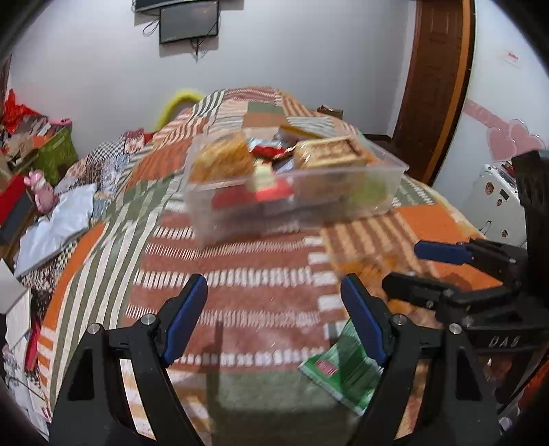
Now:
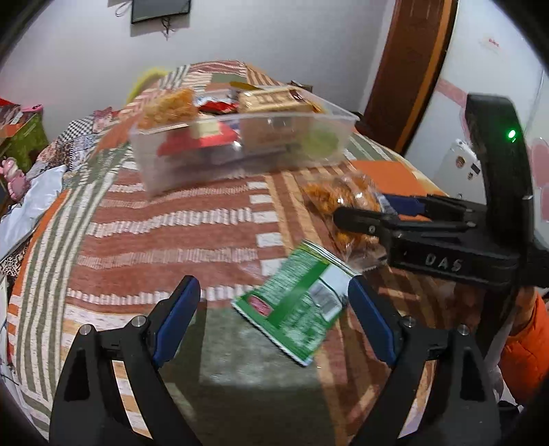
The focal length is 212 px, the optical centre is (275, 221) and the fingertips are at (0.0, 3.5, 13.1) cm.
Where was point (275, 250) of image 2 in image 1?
[336, 313]
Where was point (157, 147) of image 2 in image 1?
[212, 201]
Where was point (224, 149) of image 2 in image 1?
[279, 202]
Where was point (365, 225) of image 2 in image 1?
[422, 299]
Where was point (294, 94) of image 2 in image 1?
[349, 146]
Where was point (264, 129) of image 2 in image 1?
[321, 184]
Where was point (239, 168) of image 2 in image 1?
[293, 221]
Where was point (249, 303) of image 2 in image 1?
[317, 366]
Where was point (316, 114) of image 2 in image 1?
[369, 167]
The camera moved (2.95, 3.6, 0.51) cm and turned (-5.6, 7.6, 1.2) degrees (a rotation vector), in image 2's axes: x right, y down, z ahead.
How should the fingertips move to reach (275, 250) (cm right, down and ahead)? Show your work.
Same point in image 1: (336, 313)
Lens distortion: too large to triangulate
Estimated depth ≈ 16.3 cm
Right of the camera = (x - centre x) × depth / focal length = (275 - 275) × 16.3 / 212 = 0.0 cm
Down from the camera = (y - centre y) × depth / focal length = (250 - 221) × 16.3 / 212 = 2.2 cm
Offset = (right, down, depth) - fingertips = (0.0, 2.2, 16.3) - (0.0, 3.5, 13.1) = (0.0, -1.3, 3.2) cm
Is that point where the fingertips would close? no
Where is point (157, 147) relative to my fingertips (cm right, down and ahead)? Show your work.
Same point in image 1: (212, 201)
Lens distortion: too large to triangulate
Estimated depth ≈ 16.6 cm
Right of the camera ≈ -11.0 cm
Down from the camera ≈ -7.0 cm
Offset = (right, down, depth) - fingertips = (-11.0, -7.0, 16.6) - (0.0, 3.5, 13.1) = (-11.0, -10.5, 3.5) cm
Is that point where the fingertips would close? no
